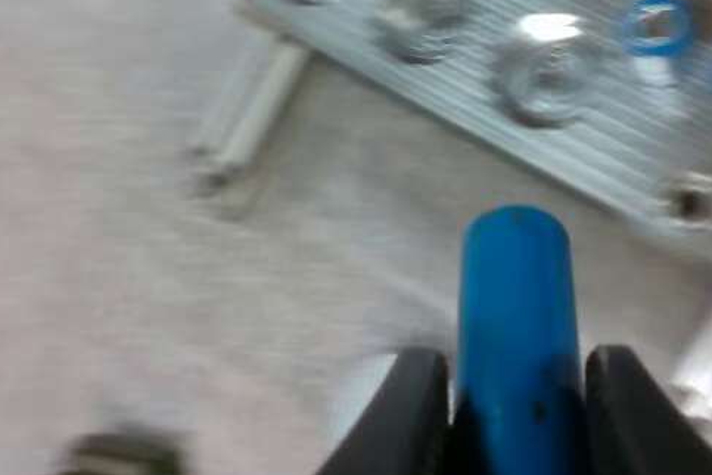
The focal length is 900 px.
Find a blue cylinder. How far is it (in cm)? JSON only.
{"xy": [521, 407], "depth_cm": 10.7}
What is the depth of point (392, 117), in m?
0.385
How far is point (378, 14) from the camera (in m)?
0.331
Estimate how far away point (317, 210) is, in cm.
38.9
